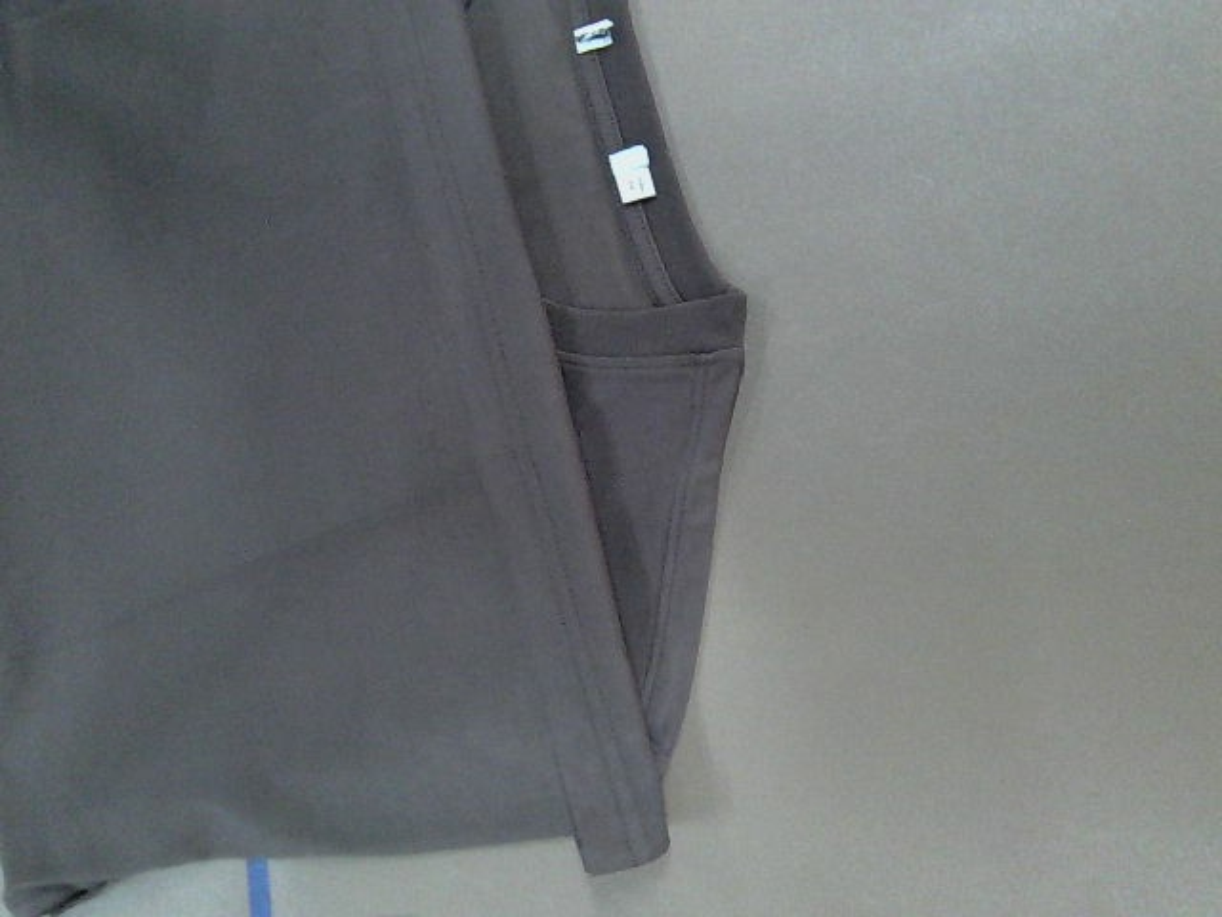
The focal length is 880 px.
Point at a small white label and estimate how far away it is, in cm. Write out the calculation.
Location: (631, 163)
Opposite edges: (626, 148), (640, 199)
Apparent size = √((640 − 626)² + (199 − 148)²) = 53 px
Physical size ≈ 1.9 cm
Depth = focal length × physical size / apparent size = 880 × 1.9 / 53 = 31.5 cm
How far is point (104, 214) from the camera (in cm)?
37.5
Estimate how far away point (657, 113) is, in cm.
30.6
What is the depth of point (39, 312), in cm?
38.4
